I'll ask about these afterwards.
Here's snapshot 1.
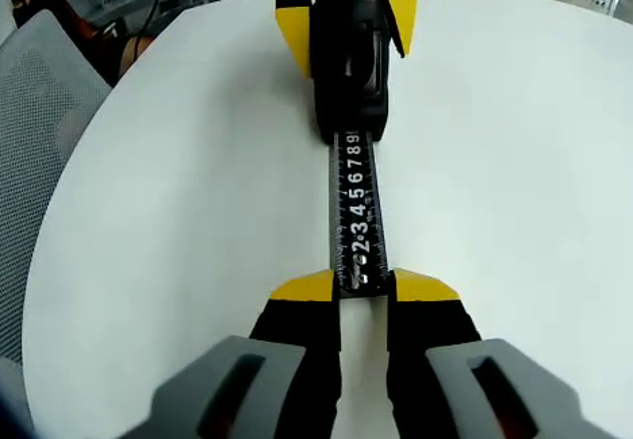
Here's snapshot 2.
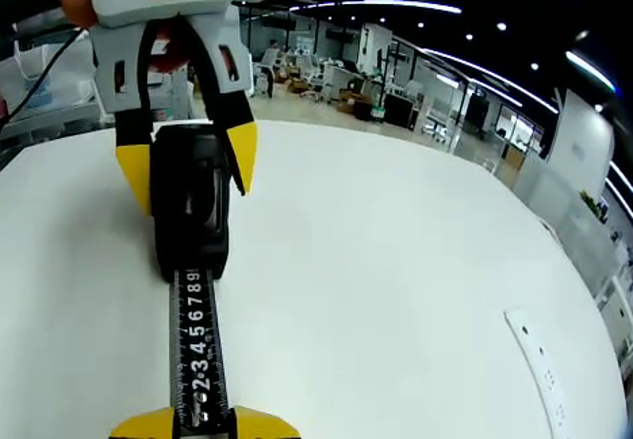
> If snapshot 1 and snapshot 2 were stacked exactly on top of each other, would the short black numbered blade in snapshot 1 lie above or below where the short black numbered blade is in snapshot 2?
above
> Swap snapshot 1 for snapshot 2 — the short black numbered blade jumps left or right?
left
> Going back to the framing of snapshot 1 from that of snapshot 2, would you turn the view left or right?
left
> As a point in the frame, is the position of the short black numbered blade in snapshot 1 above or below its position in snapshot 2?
above
